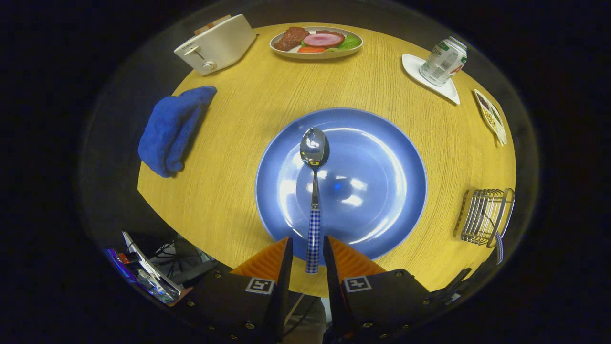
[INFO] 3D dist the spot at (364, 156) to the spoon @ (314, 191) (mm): 80
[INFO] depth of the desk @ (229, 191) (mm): 212
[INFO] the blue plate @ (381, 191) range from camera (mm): 182
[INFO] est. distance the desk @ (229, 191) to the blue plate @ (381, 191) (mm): 213
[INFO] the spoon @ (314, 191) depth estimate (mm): 182
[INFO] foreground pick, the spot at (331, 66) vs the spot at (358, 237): spot at (358, 237)
